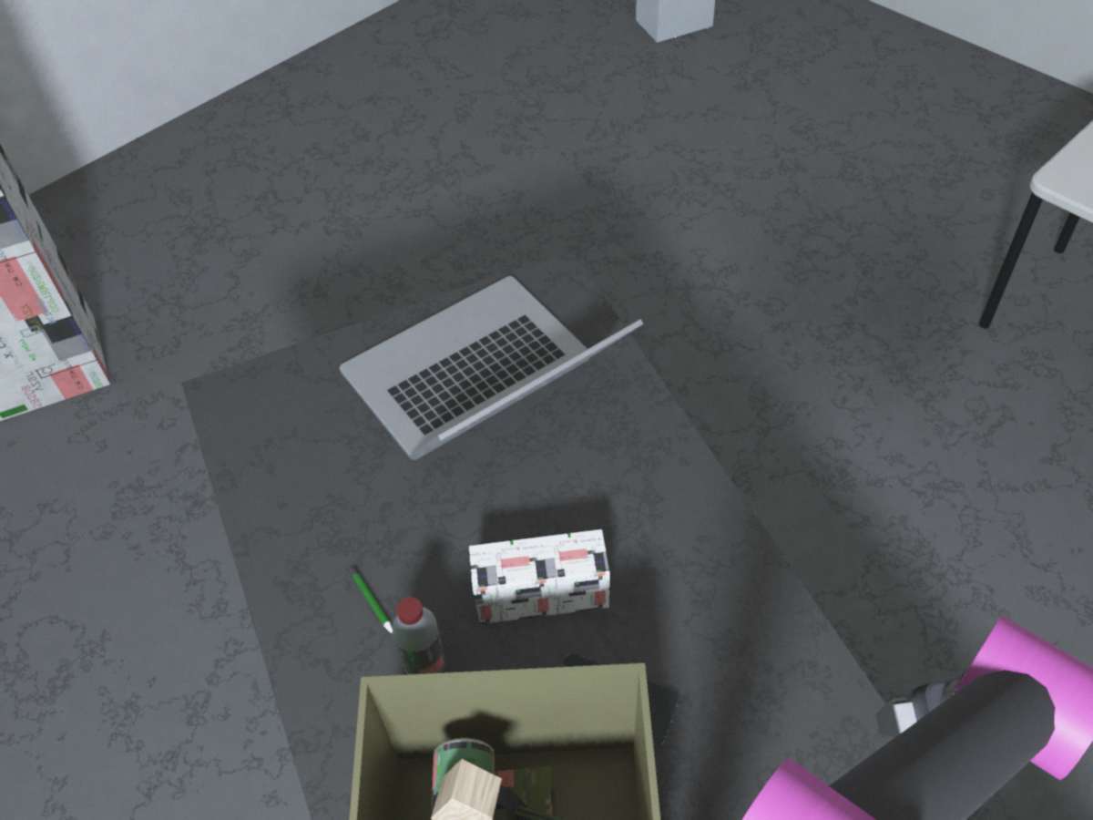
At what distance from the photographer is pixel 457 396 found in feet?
5.30

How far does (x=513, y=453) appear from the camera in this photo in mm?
1559

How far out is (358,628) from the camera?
1.39 m

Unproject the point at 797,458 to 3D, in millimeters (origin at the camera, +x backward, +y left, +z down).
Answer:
(-2449, -586, 114)

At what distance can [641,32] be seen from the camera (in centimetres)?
359.4

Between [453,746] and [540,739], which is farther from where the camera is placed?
[540,739]

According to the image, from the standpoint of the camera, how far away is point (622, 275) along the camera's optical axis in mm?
2854

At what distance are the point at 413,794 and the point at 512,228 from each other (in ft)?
6.57

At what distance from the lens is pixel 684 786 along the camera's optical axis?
1.24 metres

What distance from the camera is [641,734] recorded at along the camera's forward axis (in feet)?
3.63

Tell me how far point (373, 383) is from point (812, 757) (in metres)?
0.84

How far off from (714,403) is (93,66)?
6.843 feet

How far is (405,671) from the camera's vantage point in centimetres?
133.9

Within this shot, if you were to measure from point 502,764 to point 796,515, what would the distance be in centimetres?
126.4

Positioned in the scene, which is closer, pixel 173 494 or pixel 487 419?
pixel 487 419

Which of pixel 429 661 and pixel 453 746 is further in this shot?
pixel 429 661

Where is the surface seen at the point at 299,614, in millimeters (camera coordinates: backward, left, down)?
(-1405, 331, 274)

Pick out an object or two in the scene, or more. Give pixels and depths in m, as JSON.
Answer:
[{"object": "laptop", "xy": [465, 365], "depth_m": 1.654}, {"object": "pen", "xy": [371, 599], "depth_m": 1.404}]
